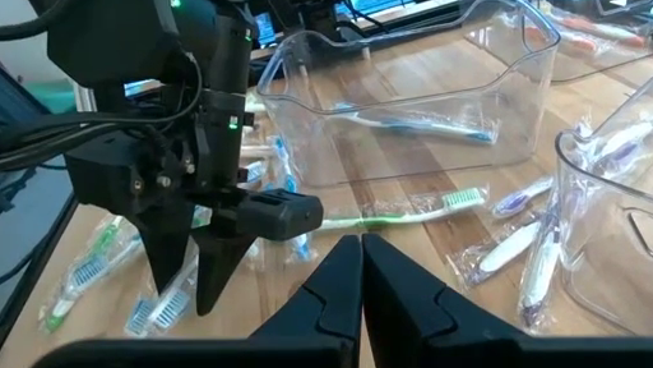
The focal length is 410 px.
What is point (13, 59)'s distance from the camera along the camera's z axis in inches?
118.62

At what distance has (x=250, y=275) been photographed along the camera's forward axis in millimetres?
332

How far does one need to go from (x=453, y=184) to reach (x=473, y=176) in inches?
0.79

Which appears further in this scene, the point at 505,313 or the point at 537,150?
the point at 537,150

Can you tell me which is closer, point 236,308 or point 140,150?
point 140,150

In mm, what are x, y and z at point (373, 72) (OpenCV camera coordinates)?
(68, -163, 601)

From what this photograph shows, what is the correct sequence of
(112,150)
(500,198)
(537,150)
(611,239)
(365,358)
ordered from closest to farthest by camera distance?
1. (112,150)
2. (365,358)
3. (611,239)
4. (500,198)
5. (537,150)

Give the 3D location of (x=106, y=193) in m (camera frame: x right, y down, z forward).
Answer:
(-0.116, 0.005, 0.217)

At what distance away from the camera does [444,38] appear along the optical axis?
64.5cm

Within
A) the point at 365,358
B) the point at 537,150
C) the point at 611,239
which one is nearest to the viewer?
the point at 365,358

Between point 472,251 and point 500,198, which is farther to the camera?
point 500,198

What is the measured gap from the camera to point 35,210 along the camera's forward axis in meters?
2.26

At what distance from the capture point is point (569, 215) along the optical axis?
28.2 cm

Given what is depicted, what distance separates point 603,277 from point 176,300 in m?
0.28

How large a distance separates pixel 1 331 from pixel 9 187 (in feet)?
9.14

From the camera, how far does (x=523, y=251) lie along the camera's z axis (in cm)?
28.2

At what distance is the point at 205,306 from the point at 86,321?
0.12 metres

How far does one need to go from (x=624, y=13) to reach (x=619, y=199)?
1.533 feet

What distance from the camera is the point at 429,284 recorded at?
0.07 metres

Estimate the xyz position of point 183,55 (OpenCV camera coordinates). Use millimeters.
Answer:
(-74, -66, 211)

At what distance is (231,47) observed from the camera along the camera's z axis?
255 mm

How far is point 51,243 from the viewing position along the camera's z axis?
433mm

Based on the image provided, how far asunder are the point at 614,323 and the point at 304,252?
8.30 inches
